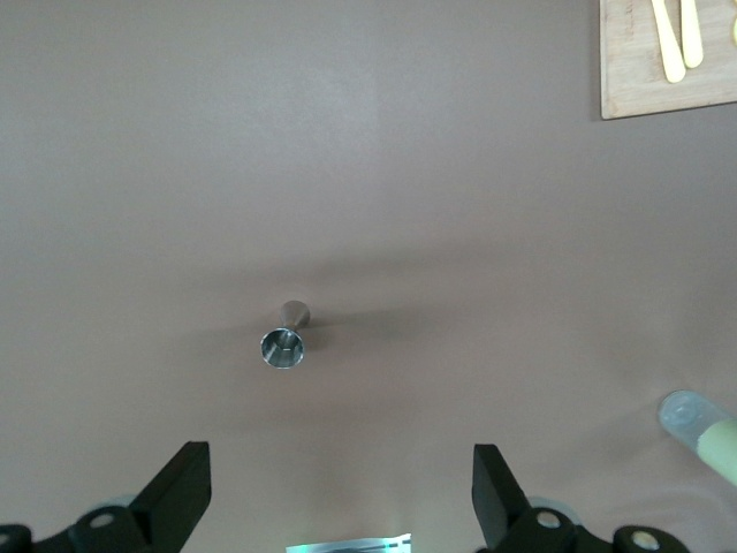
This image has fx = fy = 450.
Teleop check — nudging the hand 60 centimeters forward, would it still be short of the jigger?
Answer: No
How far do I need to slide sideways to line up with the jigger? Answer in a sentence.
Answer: The horizontal offset in the image from the tool tip to the jigger is 9.0 centimeters left.
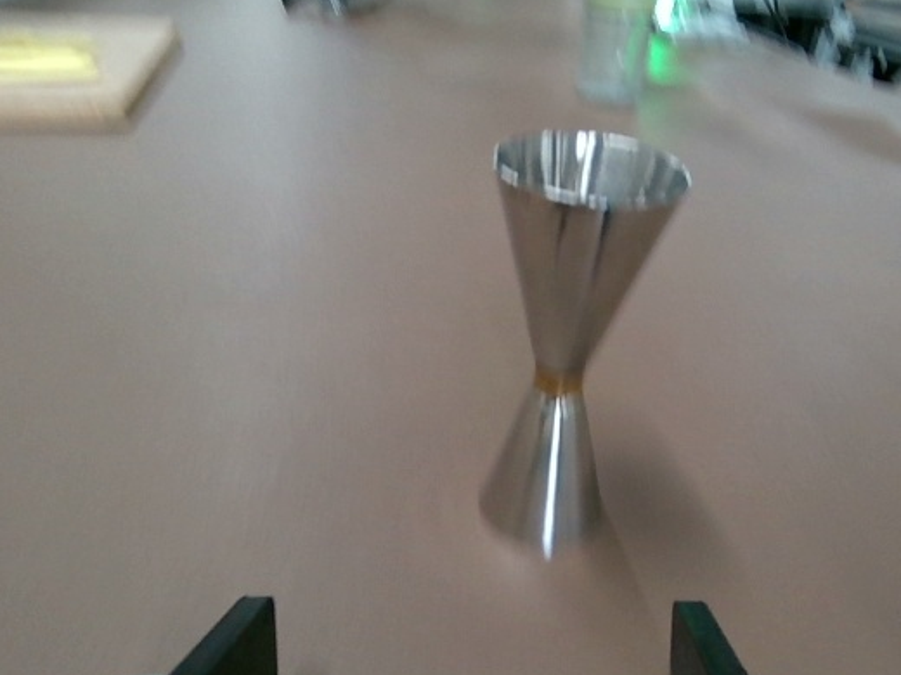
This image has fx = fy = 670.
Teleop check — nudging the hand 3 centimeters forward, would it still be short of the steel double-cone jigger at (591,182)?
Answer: No
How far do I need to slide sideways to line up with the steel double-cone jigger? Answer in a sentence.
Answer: The horizontal offset in the image from the tool tip to the steel double-cone jigger is 2.9 centimeters right.
